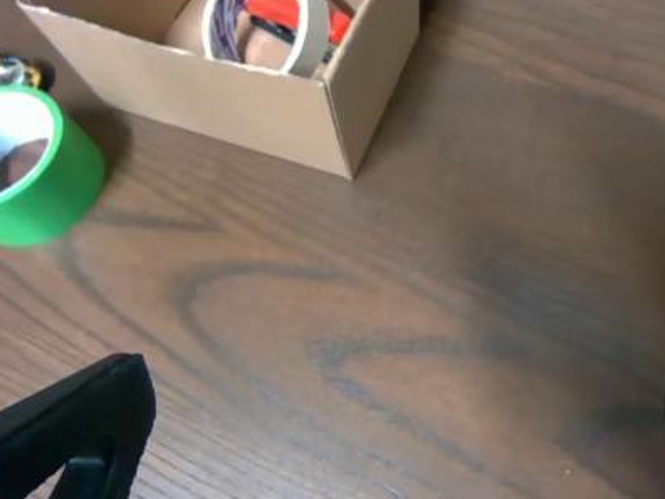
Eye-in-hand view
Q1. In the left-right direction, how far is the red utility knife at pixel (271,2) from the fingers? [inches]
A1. Best guess: 3.8 inches to the left.

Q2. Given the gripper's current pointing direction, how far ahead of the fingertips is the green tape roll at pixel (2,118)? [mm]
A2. The green tape roll at pixel (2,118): 266 millimetres.

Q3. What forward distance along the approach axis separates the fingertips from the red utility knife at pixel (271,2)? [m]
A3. Roughly 0.331 metres.

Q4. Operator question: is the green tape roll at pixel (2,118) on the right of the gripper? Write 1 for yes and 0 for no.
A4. 0

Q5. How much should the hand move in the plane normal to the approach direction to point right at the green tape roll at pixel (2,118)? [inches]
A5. Move the gripper 10.4 inches to the left and 1.2 inches down.

